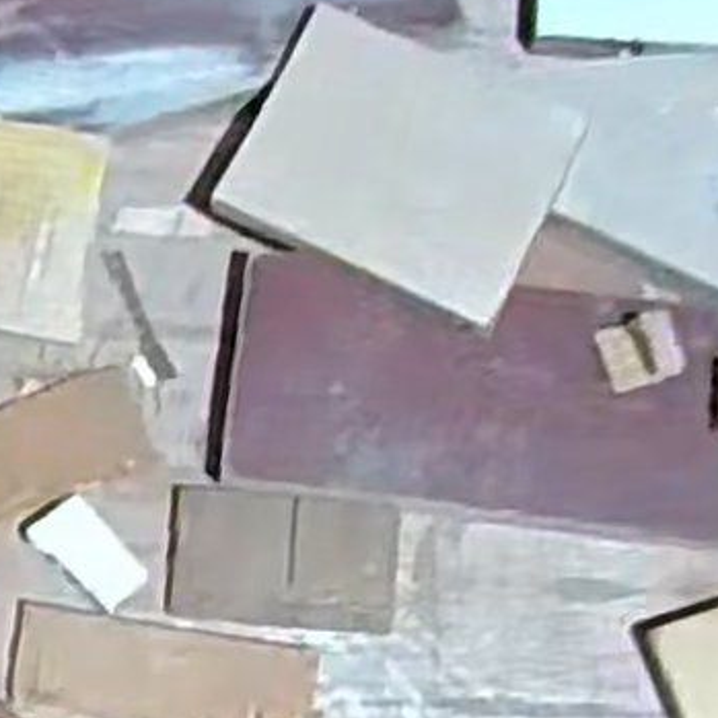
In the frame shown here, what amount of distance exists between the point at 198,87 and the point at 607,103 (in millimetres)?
163

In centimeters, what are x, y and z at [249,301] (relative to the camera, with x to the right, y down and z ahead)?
(-4.2, -2.2, 57.2)

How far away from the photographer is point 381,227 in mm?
576

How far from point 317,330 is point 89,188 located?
4.01 inches

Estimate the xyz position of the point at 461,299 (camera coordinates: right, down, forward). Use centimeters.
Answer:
(3.7, -2.2, 56.6)

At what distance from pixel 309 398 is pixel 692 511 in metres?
0.15

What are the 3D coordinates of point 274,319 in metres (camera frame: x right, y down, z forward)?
(-0.032, -0.015, 0.567)

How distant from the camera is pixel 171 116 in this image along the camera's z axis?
60.0 cm

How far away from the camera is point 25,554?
0.54 m

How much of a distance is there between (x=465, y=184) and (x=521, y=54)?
6.8cm

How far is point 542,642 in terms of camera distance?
0.56m

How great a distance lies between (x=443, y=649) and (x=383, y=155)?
19.1 cm

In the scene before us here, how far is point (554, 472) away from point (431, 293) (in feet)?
0.27

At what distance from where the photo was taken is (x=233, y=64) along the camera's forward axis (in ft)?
1.99

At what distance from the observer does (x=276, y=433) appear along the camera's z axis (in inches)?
21.85

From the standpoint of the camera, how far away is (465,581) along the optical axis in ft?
1.84

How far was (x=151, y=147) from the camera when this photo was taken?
23.49 inches

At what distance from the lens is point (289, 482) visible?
0.55m
